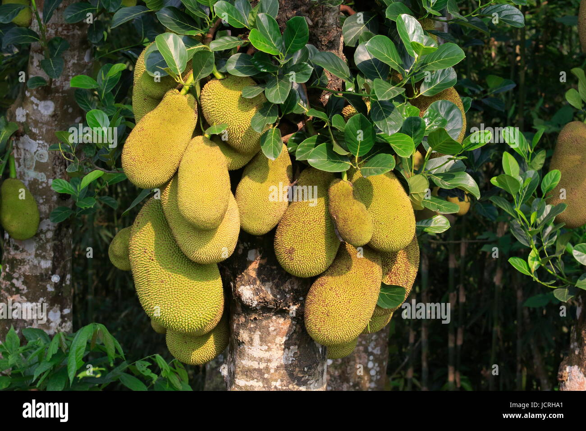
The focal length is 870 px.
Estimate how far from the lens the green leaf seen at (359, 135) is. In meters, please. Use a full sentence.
From where the picture was taken, the green leaf seen at (359, 135) is about 2.277 meters away.
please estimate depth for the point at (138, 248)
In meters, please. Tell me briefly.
The point at (138, 248) is at a depth of 2.310 meters.
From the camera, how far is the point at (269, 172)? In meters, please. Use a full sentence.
From the viewpoint of this photo, the point at (269, 172) is 2.292 meters away.
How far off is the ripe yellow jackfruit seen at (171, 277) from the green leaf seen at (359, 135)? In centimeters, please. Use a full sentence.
A straight line from the green leaf seen at (359, 135) to the ripe yellow jackfruit seen at (171, 277) would be 61.4 centimeters long.
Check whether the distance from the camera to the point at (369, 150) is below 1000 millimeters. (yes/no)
No.
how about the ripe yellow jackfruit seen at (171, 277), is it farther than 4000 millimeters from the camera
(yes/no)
No.
